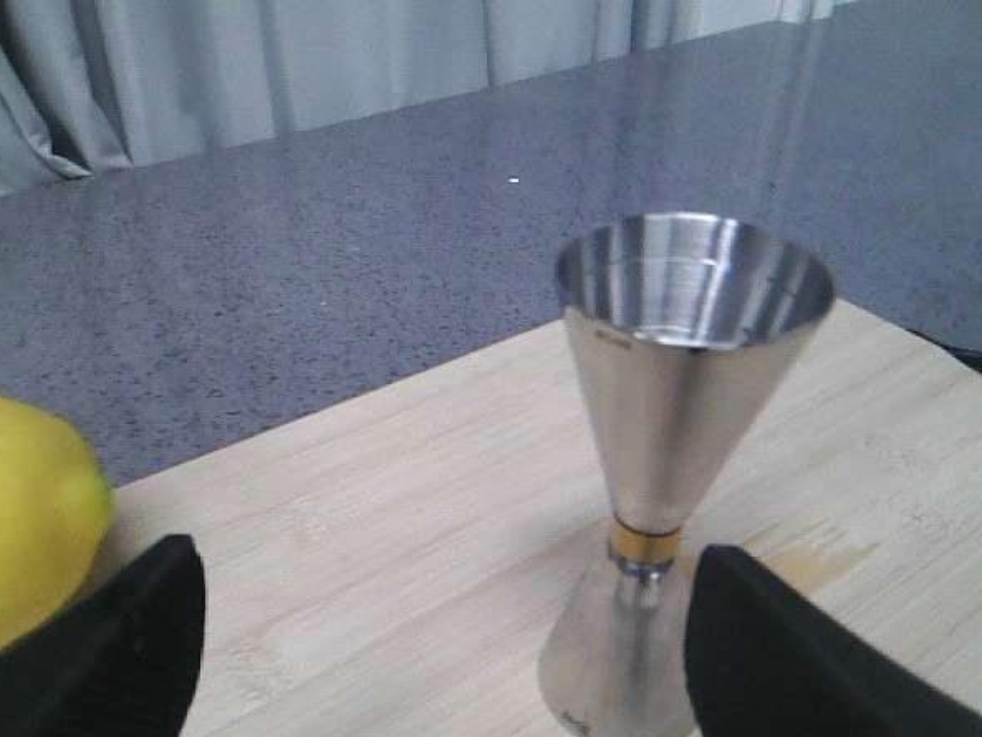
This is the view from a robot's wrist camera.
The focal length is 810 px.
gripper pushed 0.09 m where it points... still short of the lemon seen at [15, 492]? Nope
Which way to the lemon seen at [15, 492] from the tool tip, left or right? Left, no doubt.
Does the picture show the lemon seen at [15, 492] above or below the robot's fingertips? The lemon seen at [15, 492] appears above the robot's fingertips in the picture.
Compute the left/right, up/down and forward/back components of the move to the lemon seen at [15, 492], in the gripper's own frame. You'd move 0.097 m left, 0.021 m down and 0.068 m forward.
